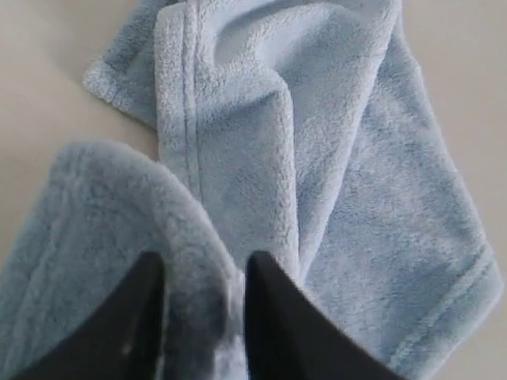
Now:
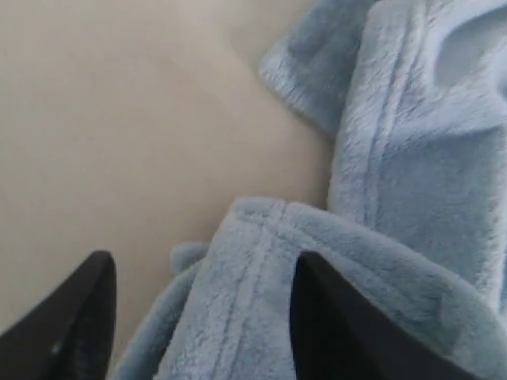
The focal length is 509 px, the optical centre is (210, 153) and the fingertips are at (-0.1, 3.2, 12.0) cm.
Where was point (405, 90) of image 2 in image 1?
[195, 72]
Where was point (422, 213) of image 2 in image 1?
[232, 170]
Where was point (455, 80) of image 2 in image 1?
[230, 58]
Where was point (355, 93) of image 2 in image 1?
[159, 82]
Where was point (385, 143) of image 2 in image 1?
[195, 121]
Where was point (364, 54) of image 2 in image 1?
[158, 48]
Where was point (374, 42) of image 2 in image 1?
[162, 38]
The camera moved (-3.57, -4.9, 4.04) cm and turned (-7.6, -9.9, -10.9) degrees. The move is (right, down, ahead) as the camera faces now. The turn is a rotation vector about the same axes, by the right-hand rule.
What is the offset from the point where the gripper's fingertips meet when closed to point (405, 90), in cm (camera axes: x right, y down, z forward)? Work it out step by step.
In image 1: (195, 72)
Lens distortion: small
Without the rotation = (195, 72) rotated by (7.6, 9.9, 10.9) degrees = (307, 7)
Disparity in x = 307 - 405 = -98 px
Pixels from centre = 307 - 210 = 97 px
Depth = (focal length * move right - pixels from centre * move ahead) / disparity = (509 * (-3.57) - 97 * 4.04) / (-98) = (-1817.13 - 391.88) / (-98) = -2209.01 / (-98) = 22.5 cm
Right of the camera = (x - centre x) * depth / focal length = (405 - 210) * 22.5 / 509 = 8.6 cm
Down from the camera = (y - centre y) * depth / focal length = (90 - 153) * 22.5 / 509 = -2.8 cm
From the fingertips = (right, down, depth) - fingertips = (8.6, -2.8, 22.5) - (-0.1, 3.2, 12.0) = (8.7, -6.0, 10.5) cm
Between the fingers? no
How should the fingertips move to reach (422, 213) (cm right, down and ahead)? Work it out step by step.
In image 1: (232, 170)
Lens distortion: small
Without the rotation = (232, 170) rotated by (7.6, 9.9, 10.9) degrees = (324, 115)
Disparity in x = 324 - 422 = -98 px
Pixels from centre = 324 - 210 = 114 px
Depth = (focal length * move right - pixels from centre * move ahead) / disparity = (509 * (-3.57) - 114 * 4.04) / (-98) = (-1817.13 - 460.56) / (-98) = -2277.69 / (-98) = 23.2 cm
Right of the camera = (x - centre x) * depth / focal length = (422 - 210) * 23.2 / 509 = 9.7 cm
Down from the camera = (y - centre y) * depth / focal length = (213 - 153) * 23.2 / 509 = 2.7 cm
From the fingertips = (right, down, depth) - fingertips = (9.7, 2.7, 23.2) - (-0.1, 3.2, 12.0) = (9.8, -0.5, 11.2) cm
Between the fingers? no
